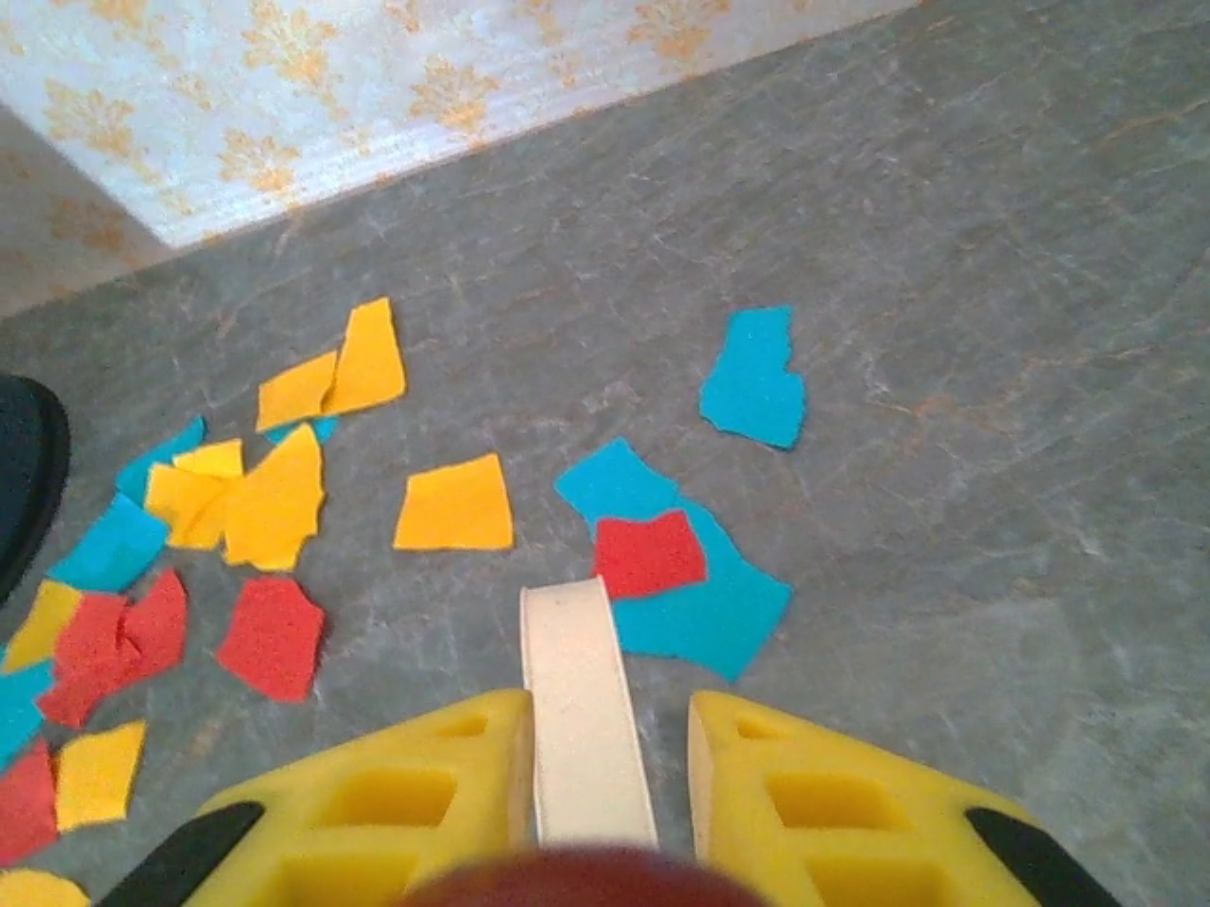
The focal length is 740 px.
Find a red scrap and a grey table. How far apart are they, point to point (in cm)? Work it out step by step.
Red scrap: pixel (651, 552), depth ≈ 32.1 cm
Grey table: pixel (984, 284), depth ≈ 33.3 cm
Gap in the image plane ≈ 19.3 cm
Depth gap = 33.3 - 32.1 = 1.2 cm
Straight-line distance = √(gap in the image plane² + depth gap²) = √(19.3² + 1.2²) = 19.3 cm
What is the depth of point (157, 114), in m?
0.45
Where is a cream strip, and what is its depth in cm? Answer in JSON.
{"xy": [573, 664], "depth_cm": 16.3}
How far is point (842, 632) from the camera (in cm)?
28.4
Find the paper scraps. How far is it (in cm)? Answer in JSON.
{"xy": [454, 507], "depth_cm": 36.2}
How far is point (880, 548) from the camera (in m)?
0.29
